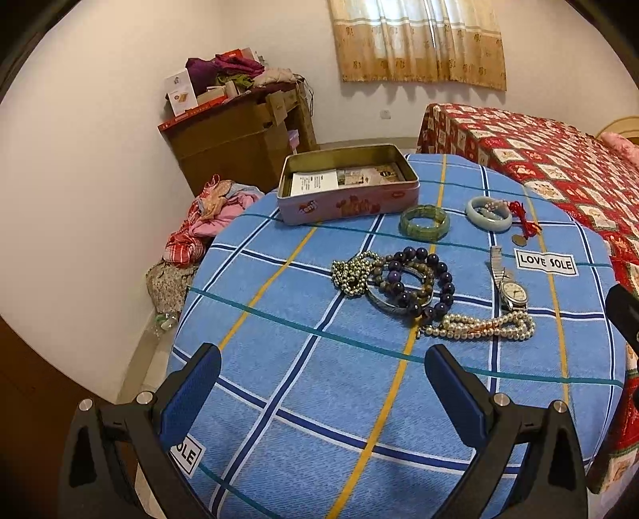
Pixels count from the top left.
Query: What is the distance between the camera and the open pink tin at x=348, y=199? Use a full sentence.
Result: From the lens, the open pink tin at x=348, y=199 is about 0.32 metres away.
Query: How far away does the blue checked cloth at x=304, y=383 sit from the point where this was shot? Use a full sentence.
Result: Relative to the camera, the blue checked cloth at x=304, y=383 sits at a depth of 0.18 metres.
Query: From the camera's point of view, how much farther is the wooden cabinet at x=240, y=135 than the spot at x=181, y=411? Use a full sentence.
Result: Compared with the spot at x=181, y=411, the wooden cabinet at x=240, y=135 is farther from the lens by 0.96 metres.
Query: What distance separates the spot at x=279, y=152 from the camera? Use a full sentence.
Result: As far as I can tell, the spot at x=279, y=152 is 1.21 metres from the camera.
Query: Compute the norm of the vector from the blue checked cloth at x=304, y=383 to the wristwatch at x=511, y=290. Use a full sentence.
Result: The direct distance between the blue checked cloth at x=304, y=383 and the wristwatch at x=511, y=290 works out to 0.22 metres.
